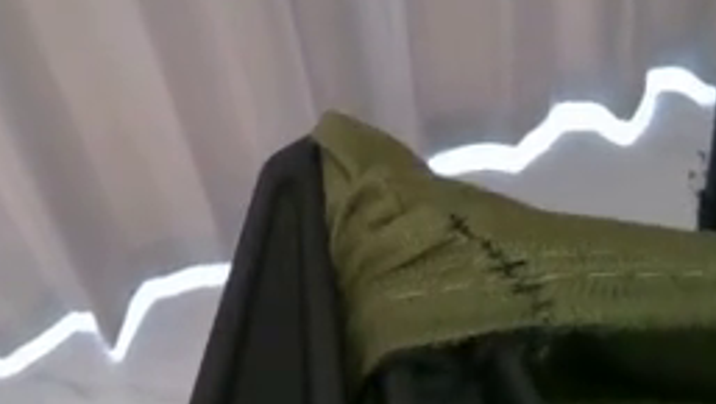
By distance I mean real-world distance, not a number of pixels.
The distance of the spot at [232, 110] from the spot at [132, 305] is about 0.4 metres.
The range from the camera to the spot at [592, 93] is 1.7 metres.
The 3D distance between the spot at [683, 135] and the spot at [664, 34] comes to 0.2 metres.
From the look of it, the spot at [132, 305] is 1.5 metres from the camera.
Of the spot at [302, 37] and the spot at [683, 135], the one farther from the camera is the spot at [683, 135].
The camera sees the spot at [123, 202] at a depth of 1.4 metres.
